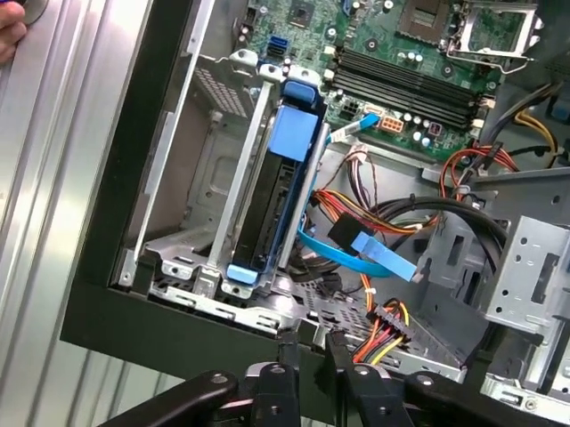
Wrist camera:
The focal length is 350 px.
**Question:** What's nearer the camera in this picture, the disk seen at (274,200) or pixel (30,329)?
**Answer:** The disk seen at (274,200)

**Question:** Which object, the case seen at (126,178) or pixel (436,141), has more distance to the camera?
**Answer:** Pixel (436,141)

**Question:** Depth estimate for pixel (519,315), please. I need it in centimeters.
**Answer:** Approximately 19.4 centimeters

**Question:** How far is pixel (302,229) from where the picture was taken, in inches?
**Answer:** Approximately 10.1 inches

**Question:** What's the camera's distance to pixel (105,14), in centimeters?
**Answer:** Approximately 34.5 centimeters

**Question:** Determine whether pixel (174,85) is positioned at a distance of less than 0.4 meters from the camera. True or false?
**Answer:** True

